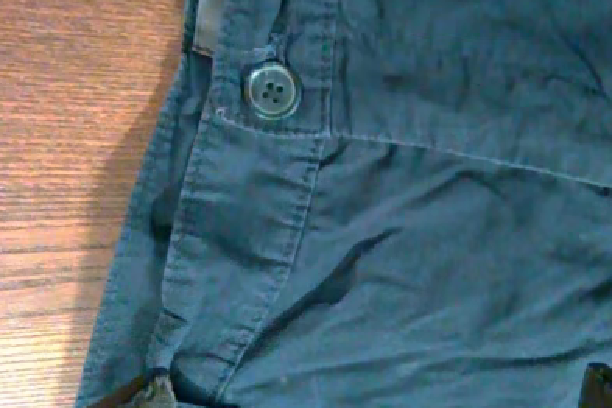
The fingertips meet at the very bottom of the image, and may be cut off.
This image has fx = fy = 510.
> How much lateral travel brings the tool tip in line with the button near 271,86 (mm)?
37 to the left
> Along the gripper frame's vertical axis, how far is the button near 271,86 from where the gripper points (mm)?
35 up
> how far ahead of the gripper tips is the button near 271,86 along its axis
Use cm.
10.4
